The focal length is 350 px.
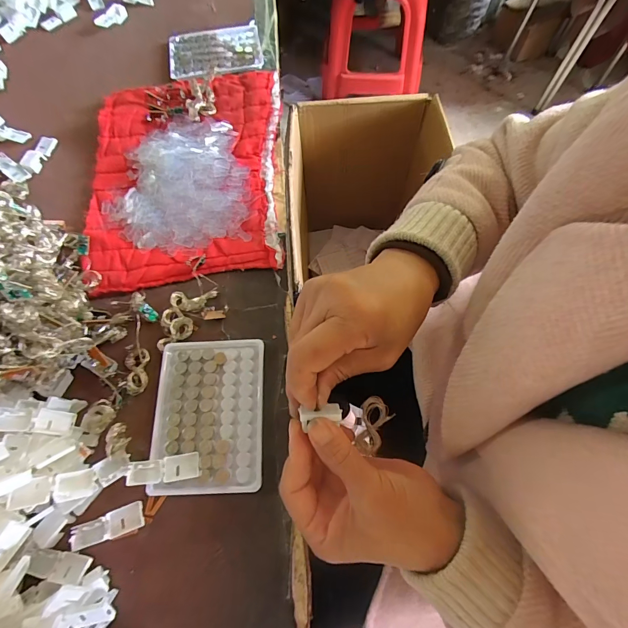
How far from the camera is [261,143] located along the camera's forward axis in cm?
43.5

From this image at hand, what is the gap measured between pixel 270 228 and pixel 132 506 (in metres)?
0.292

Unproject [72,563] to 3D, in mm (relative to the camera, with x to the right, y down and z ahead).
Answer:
(-187, 194, 273)

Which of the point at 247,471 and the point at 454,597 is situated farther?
the point at 247,471

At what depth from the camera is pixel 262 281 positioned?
373 millimetres

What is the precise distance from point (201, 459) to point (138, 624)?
12.1 centimetres

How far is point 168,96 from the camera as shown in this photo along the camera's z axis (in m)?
0.463

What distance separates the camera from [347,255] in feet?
3.522

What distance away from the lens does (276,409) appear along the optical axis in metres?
0.321

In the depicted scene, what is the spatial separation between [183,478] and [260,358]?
0.386 ft

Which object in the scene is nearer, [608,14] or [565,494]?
[565,494]

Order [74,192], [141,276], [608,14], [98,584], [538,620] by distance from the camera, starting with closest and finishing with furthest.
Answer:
[538,620], [98,584], [141,276], [74,192], [608,14]

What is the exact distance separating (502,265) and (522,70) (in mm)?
1800

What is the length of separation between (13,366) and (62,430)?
6.5cm

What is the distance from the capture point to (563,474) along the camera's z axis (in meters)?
0.188

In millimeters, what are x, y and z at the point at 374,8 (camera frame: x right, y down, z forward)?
(235, -1177, 1355)

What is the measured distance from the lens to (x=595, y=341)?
168 millimetres

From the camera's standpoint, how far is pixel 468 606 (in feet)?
0.696

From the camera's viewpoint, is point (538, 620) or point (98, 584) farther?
point (98, 584)

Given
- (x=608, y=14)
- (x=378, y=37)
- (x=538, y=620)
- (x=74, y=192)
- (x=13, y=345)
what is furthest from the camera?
(x=378, y=37)

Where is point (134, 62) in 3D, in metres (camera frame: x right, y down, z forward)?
(-0.281, -0.394, 0.550)

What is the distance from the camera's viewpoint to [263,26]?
543mm

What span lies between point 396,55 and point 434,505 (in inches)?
79.70
